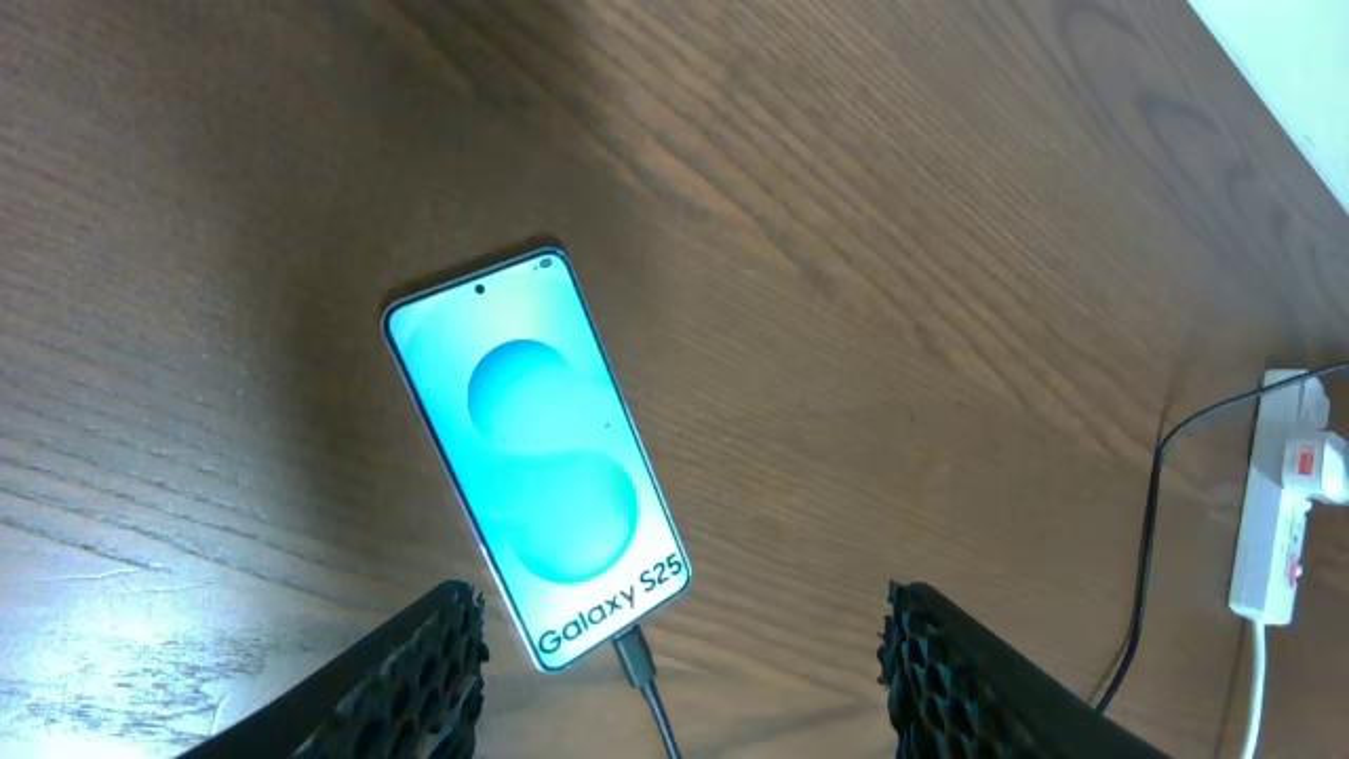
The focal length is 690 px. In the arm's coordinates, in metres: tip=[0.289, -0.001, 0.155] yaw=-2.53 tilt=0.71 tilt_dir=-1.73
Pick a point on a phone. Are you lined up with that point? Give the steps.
Phone: pixel (494, 340)
Spot straight below the gripper: (429, 488)
Offset right in the picture ≈ 0.019 m
Offset up in the picture ≈ 0.051 m
Picture right, in the arm's axes = (cos(yaw), sin(yaw)) = (cos(-2.53), sin(-2.53)) = (-0.819, -0.574)
Picture up, in the arm's axes = (-sin(yaw), cos(yaw)) = (0.574, -0.819)
Move = offset right × picture right + offset up × picture up = 0.019 × (-0.819, -0.574) + 0.051 × (0.574, -0.819) = (0.014, -0.053) m
Target = tip + move = (0.289, -0.001) + (0.014, -0.053) = (0.303, -0.054) m
Distance to move = √(0.014² + (-0.053)²) = 0.055 m
Lined up (within 0.02 m)? 0.055 ≥ 0.02, so no
